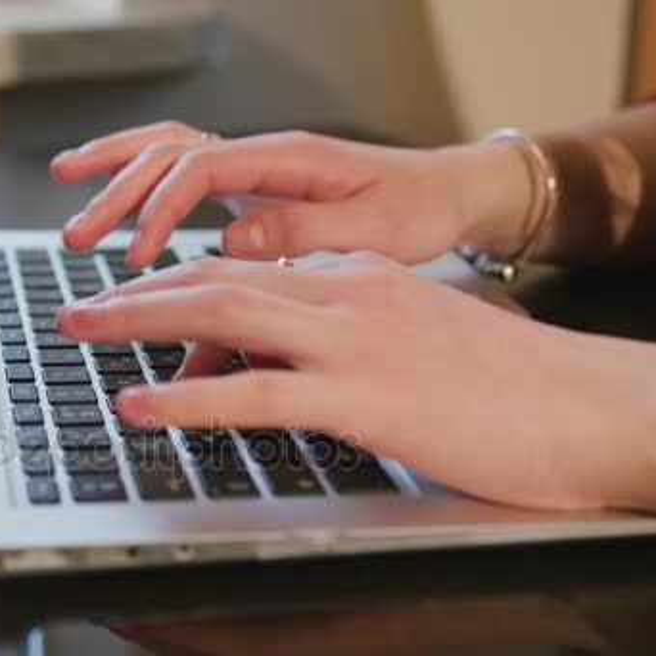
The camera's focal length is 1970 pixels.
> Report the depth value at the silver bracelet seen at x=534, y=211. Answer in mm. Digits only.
725
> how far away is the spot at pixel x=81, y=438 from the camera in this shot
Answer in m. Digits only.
0.528
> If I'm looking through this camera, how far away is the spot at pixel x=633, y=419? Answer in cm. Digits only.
52.5
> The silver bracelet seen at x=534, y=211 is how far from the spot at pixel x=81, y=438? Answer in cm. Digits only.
26.2
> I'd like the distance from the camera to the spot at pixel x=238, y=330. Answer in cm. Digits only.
51.9
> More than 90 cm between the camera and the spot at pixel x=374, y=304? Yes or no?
No
